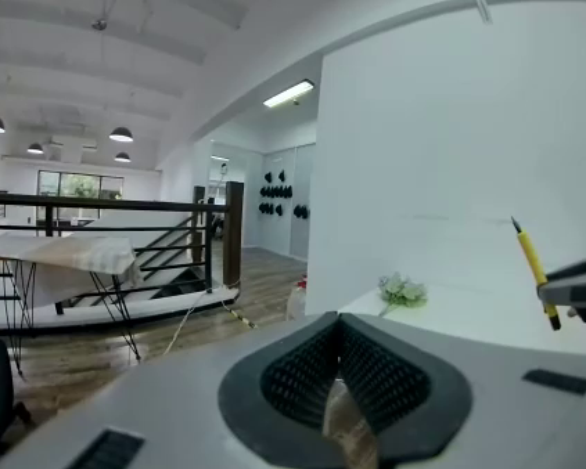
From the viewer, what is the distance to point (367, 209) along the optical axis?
1.002 m

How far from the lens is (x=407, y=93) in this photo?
77.9 cm

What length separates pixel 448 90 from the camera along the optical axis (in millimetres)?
633

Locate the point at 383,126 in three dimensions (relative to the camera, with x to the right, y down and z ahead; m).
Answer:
(0.441, -0.547, 0.900)

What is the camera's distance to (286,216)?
15.393 ft

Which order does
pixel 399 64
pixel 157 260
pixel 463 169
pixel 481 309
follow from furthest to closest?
pixel 157 260
pixel 399 64
pixel 463 169
pixel 481 309

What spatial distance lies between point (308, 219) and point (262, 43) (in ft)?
10.137

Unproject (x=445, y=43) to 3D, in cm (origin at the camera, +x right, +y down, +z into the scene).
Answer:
(69.4, -92.5, 58.5)

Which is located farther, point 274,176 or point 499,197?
point 274,176

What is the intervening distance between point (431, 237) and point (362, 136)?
2.090 feet

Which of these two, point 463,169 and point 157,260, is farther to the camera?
point 157,260

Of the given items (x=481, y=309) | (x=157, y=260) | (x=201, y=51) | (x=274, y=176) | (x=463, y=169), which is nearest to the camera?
(x=481, y=309)

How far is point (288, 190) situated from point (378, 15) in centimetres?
385.7

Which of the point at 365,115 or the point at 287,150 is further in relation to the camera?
the point at 287,150

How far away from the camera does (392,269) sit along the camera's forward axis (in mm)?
920

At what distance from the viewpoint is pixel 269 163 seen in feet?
16.698

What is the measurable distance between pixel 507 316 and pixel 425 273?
393 millimetres

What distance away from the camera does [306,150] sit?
13.499ft

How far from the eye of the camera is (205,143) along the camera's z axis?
14.080 feet

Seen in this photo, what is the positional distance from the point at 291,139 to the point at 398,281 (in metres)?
4.389

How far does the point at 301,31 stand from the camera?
1.267 metres

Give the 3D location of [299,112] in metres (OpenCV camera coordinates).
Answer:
(0.070, -2.641, 4.118)

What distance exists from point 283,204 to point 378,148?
3.885 meters
